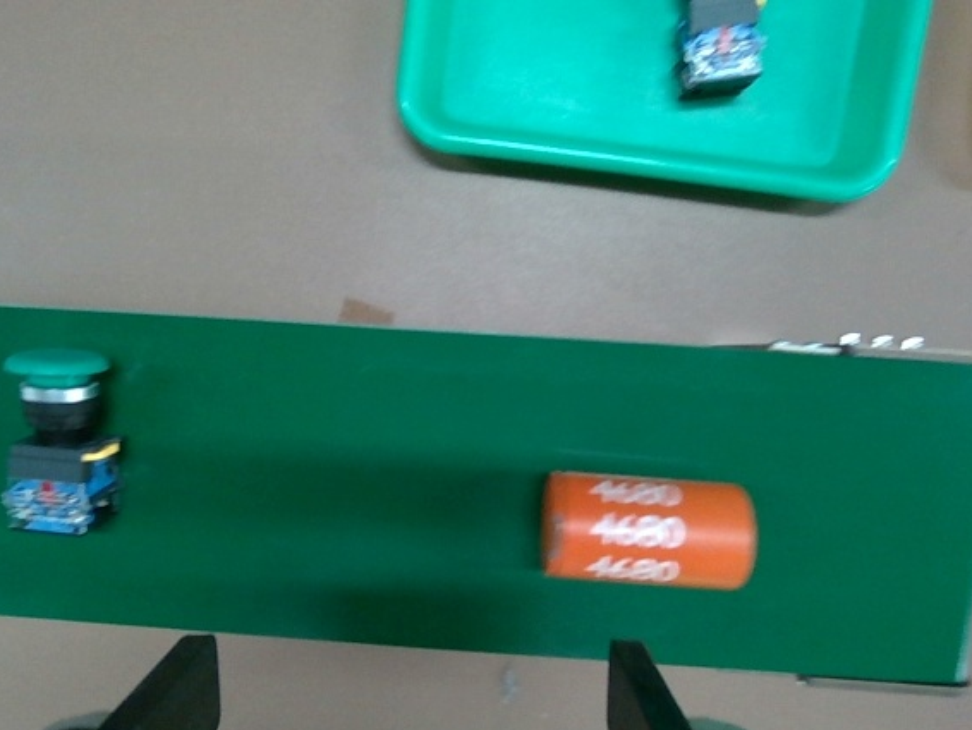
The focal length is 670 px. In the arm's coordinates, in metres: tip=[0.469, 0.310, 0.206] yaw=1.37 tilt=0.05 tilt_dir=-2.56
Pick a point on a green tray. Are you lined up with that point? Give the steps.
Green tray: pixel (540, 81)
Going straight down, the gripper lands at: (449, 521)
Error right in the image ≈ 0.050 m
Error up in the image ≈ 0.220 m
Image right, in the arm's axes = (cos(yaw), sin(yaw)) = (cos(1.37), sin(1.37)) = (0.199, 0.980)
Image up, in the arm's axes = (-sin(yaw), cos(yaw)) = (-0.980, 0.199)
Move = error right × image right + error up × image up = 0.050 × (0.199, 0.980) + 0.220 × (-0.980, 0.199) = (-0.206, 0.093) m
Target = tip + move = (0.469, 0.310) + (-0.206, 0.093) = (0.263, 0.403) m
Length of the move = √((-0.206)² + 0.093²) = 0.226 m
Lined up (within 0.02 m)? 0.226 ≥ 0.02, so no
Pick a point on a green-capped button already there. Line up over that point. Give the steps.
Green-capped button already there: pixel (48, 368)
Going straight down, the gripper lands at: (449, 521)
Error right in the image ≈ -0.170 m
Error up in the image ≈ 0.074 m
Image right, in the arm's axes = (cos(yaw), sin(yaw)) = (cos(1.37), sin(1.37)) = (0.199, 0.980)
Image up, in the arm's axes = (-sin(yaw), cos(yaw)) = (-0.980, 0.199)
Move = error right × image right + error up × image up = -0.170 × (0.199, 0.980) + 0.074 × (-0.980, 0.199) = (-0.106, -0.152) m
Target = tip + move = (0.469, 0.310) + (-0.106, -0.152) = (0.363, 0.158) m
Length of the move = √((-0.106)² + (-0.152)²) = 0.185 m
Already lined up (within 0.02 m)? 0.185 ≥ 0.02, so no
